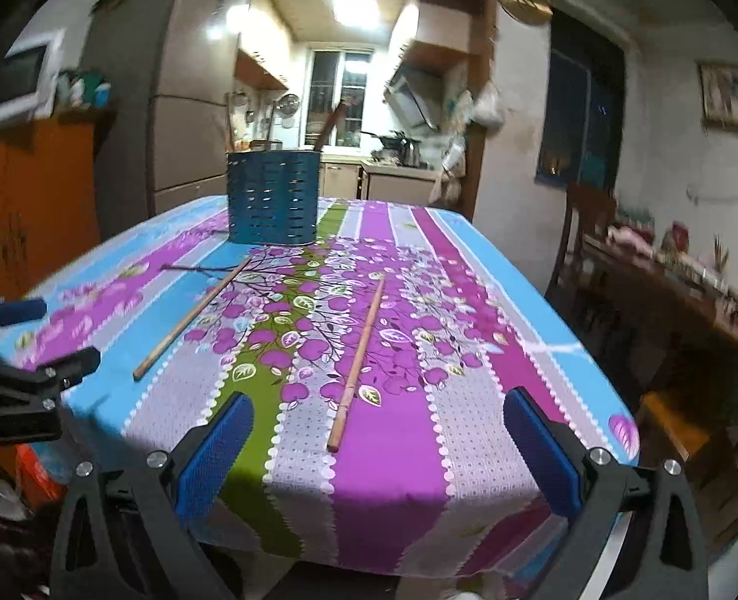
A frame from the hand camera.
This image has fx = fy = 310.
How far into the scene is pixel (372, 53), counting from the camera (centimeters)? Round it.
The range from the camera to pixel (372, 53) is 281 cm.

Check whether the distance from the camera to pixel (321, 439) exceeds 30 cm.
No.

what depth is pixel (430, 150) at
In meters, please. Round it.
The camera sees pixel (430, 150) at a depth of 2.37 m.

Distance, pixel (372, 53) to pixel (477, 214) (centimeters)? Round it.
Pixel (477, 214) lies at a distance from pixel (372, 53) of about 288 cm.

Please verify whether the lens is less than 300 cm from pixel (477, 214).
Yes.

